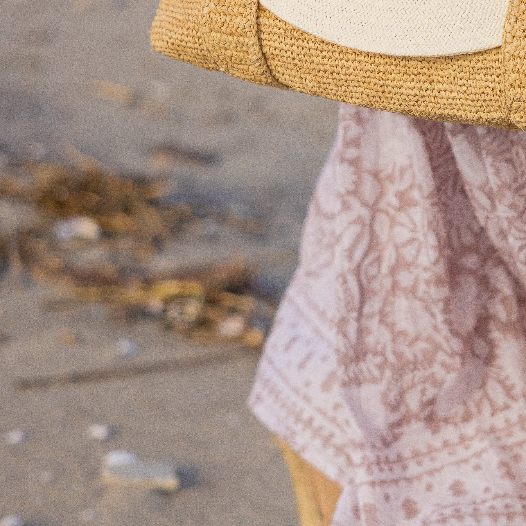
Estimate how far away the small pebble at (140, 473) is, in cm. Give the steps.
Endpoints: (102, 464), (180, 479)
Actual span ≈ 14.5 cm
Span in pixels = √((180 - 102)² + (479 - 464)²) = 79 px
Focal length ≈ 1430 px
Distance from the camera = focal length × actual span / span in pixels = 1430 × 14.5 / 79 = 262.5 cm
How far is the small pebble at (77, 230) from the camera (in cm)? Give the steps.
Endpoints: (52, 234), (100, 226)
Actual span ≈ 11.7 cm
Span in pixels = √((100 - 52)² + (234 - 226)²) = 49 px
Distance from the camera = focal length × actual span / span in pixels = 1430 × 11.7 / 49 = 341.4 cm
